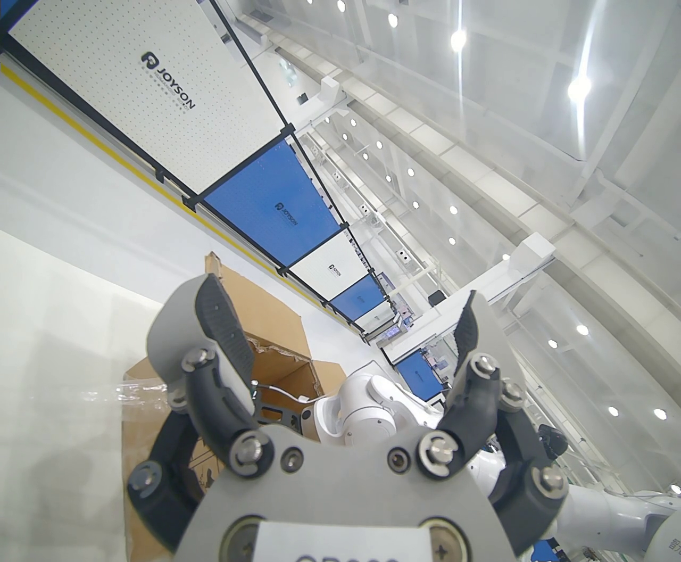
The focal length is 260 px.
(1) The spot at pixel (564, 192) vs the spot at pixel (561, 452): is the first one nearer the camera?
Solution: nope
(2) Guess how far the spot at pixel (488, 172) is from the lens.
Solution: About 28.2 feet.
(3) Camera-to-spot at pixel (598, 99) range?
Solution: Somewhere near 17.5 feet.
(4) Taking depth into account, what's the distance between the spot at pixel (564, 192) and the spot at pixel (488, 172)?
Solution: About 7.8 feet, straight-line.
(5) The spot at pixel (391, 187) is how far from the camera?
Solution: Estimated at 36.2 feet.
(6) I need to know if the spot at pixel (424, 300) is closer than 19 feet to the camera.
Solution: nope
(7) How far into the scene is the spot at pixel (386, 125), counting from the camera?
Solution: Depth: 34.5 feet.
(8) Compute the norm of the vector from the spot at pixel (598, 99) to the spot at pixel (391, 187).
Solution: roughly 22.9 feet
